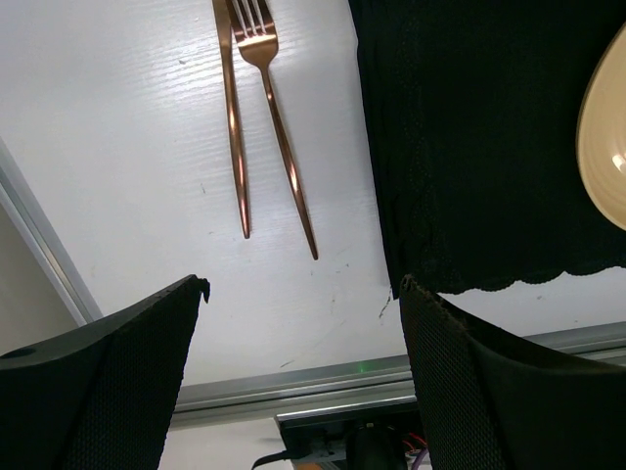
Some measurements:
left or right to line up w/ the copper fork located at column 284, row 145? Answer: left
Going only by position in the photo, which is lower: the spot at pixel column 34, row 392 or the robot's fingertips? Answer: the spot at pixel column 34, row 392
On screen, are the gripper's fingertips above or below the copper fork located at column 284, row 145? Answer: below
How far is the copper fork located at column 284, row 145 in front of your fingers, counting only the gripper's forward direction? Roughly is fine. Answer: 6 inches
